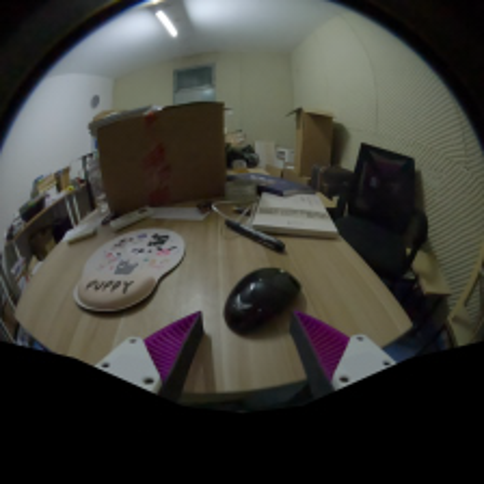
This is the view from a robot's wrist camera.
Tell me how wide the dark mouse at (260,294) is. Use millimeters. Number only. 52
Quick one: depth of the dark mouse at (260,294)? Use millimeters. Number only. 200
